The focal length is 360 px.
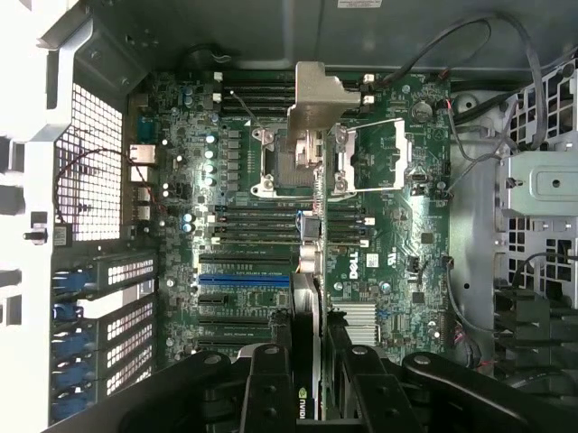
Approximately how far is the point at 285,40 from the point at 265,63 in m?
0.050

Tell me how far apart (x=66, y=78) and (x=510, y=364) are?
0.374m

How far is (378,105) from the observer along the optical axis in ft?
1.147

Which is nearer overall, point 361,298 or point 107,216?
point 107,216

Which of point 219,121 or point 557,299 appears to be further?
point 219,121

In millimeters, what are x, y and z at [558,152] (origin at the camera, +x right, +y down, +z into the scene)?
(207, -53, 269)

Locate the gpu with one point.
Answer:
[308, 298]

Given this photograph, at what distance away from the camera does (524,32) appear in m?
0.273

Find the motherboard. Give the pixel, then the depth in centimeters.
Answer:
(401,298), 34.6 centimeters

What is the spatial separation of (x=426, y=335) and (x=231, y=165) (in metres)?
0.252

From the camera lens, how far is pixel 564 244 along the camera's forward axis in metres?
0.286

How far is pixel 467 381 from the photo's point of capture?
90 mm

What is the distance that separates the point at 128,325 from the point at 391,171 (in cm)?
27.4

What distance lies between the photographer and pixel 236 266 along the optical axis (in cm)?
34.9

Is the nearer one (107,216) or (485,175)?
(107,216)

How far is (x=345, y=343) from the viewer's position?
122mm

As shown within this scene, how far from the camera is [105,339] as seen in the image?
0.828 ft

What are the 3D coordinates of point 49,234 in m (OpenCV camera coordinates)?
(-0.138, 0.008, 0.204)

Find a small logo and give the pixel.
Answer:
(302, 408)

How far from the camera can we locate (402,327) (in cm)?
34.5
